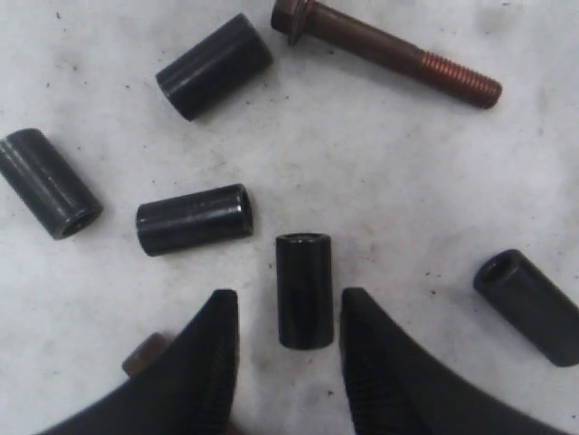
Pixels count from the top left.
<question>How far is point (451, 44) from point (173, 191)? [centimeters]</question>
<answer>10.3 cm</answer>
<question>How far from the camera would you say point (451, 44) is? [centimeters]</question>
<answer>14.3 cm</answer>
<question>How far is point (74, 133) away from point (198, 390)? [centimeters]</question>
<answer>11.3 cm</answer>
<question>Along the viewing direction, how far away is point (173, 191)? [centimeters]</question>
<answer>15.0 cm</answer>
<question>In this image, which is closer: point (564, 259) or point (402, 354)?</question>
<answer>Point (402, 354)</answer>
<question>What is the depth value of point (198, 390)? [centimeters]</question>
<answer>7.1 cm</answer>
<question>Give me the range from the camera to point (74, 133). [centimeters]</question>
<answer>15.2 cm</answer>
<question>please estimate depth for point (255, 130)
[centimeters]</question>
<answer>14.8 cm</answer>
